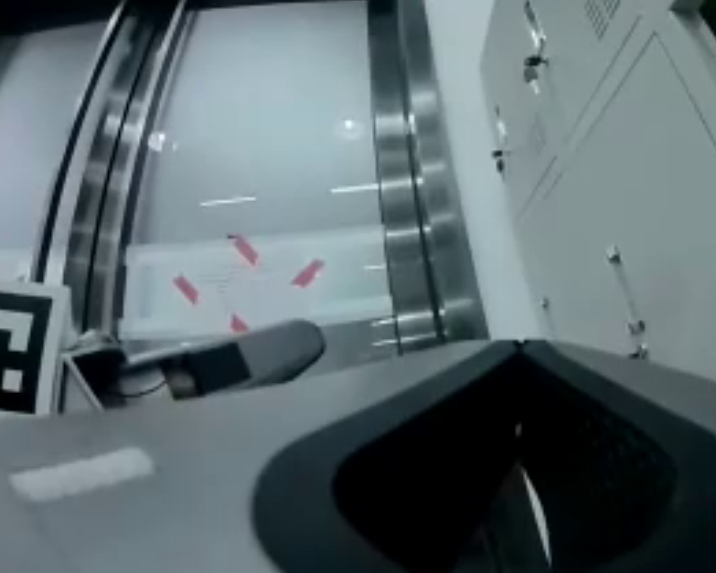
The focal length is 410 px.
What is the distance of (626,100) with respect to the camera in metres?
0.322

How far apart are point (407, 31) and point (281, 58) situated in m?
0.447

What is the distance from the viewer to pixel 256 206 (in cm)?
111.0

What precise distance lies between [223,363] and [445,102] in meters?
0.871

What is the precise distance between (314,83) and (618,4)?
40.15 inches

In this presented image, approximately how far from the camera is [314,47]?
1.207m

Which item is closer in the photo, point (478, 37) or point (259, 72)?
point (478, 37)

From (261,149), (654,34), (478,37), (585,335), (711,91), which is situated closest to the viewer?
(711,91)

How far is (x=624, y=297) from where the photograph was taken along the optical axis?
418 millimetres

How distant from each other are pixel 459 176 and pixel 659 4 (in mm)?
631

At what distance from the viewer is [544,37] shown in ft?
1.570

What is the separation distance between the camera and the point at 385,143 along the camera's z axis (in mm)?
1080

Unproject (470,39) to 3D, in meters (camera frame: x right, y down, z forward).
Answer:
(0.265, -0.643, 0.939)

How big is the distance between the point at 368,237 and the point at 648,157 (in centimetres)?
77.7

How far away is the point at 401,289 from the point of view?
3.260 ft

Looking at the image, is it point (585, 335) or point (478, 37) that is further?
point (478, 37)

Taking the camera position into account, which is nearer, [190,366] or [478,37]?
[190,366]

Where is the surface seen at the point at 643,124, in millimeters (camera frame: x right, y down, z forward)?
(266, -142, 308)

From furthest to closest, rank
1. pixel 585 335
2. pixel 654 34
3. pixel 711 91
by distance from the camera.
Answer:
pixel 585 335
pixel 654 34
pixel 711 91

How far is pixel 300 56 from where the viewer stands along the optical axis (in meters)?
1.205

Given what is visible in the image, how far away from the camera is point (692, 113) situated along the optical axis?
0.235 metres

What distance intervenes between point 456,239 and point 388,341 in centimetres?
29.3

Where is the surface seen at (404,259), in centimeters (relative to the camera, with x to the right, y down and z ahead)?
(10.7, -6.2, 100.6)
